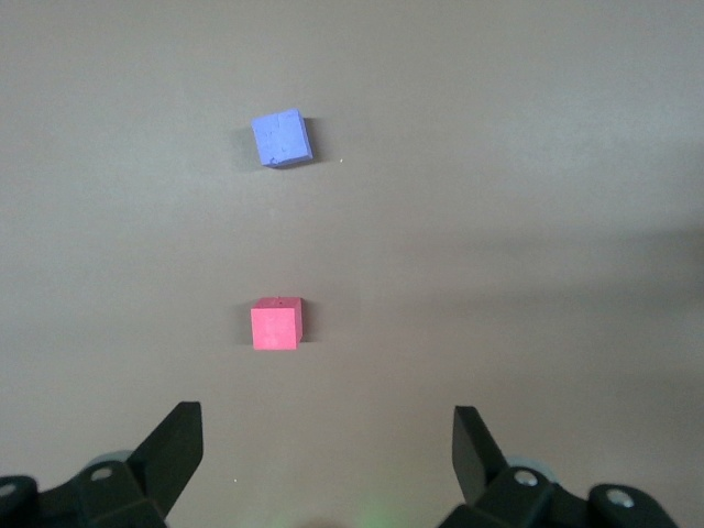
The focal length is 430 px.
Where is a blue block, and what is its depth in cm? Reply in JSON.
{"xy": [279, 132], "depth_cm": 53.9}
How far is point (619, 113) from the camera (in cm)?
58.4
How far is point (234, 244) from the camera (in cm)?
62.1
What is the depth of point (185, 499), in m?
0.69
